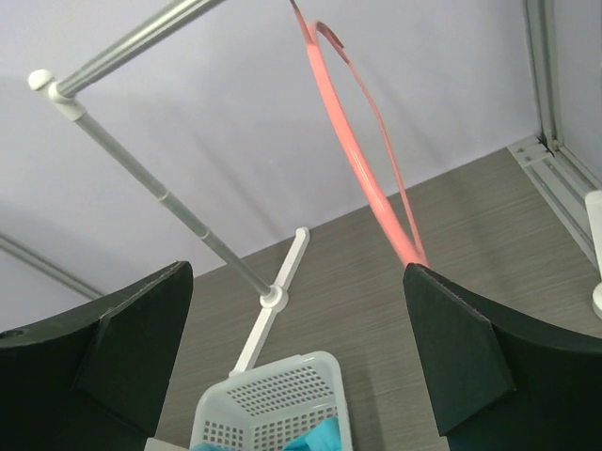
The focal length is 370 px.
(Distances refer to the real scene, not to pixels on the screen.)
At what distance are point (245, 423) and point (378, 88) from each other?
64.3 centimetres

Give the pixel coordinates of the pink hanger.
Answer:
(362, 178)

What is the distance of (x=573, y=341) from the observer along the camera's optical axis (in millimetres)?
69

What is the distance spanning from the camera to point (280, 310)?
2.583ft

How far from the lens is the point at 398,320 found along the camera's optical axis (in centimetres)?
63.5

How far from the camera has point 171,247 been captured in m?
0.950

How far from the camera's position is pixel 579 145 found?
645mm

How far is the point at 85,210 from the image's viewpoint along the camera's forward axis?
85.3 centimetres

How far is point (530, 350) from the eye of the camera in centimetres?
6.7

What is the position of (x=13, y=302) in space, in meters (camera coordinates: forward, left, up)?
(0.872, 0.691, -0.185)

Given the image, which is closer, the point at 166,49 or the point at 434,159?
the point at 166,49

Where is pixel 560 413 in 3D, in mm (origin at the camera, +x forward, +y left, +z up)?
(61, -43, -32)

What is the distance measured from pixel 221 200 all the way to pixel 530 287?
625 millimetres

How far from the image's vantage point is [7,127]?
70.0 centimetres

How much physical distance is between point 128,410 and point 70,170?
82.9 cm

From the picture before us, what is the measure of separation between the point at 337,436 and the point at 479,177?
1.808 feet

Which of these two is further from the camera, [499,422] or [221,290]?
[221,290]

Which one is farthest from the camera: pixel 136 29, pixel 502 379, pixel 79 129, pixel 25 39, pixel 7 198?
pixel 7 198
